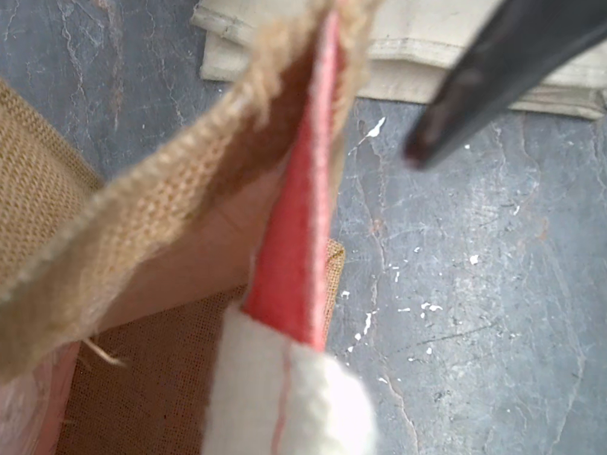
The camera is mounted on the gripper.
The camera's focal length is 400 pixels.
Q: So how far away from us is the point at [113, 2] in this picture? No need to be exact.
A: 0.31m
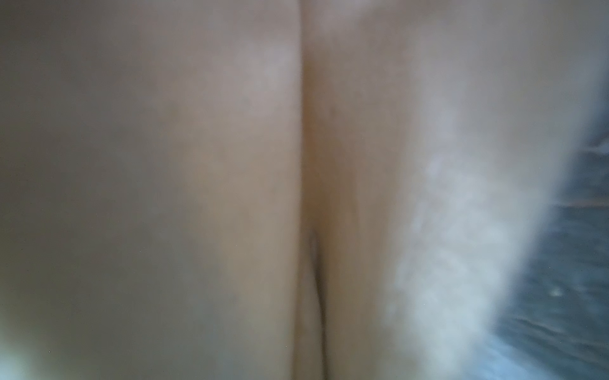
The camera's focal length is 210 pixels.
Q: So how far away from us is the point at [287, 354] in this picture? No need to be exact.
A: 0.07m
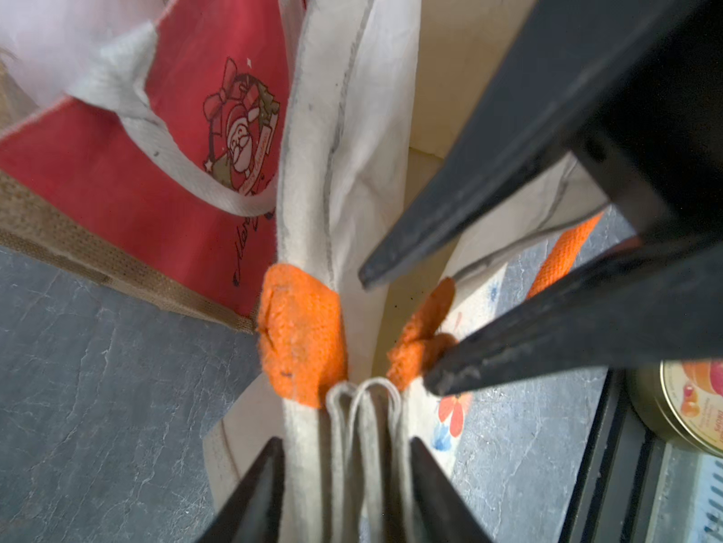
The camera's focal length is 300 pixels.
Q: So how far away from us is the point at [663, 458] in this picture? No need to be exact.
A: 0.30m
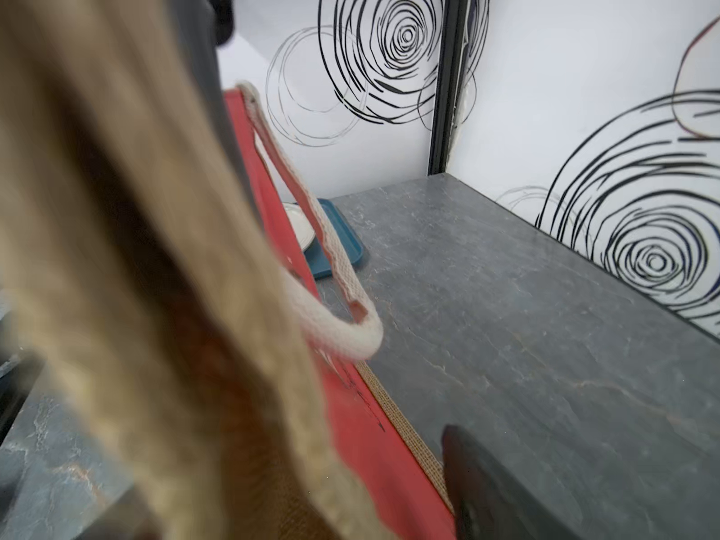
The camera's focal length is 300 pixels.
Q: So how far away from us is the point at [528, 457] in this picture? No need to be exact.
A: 0.26m
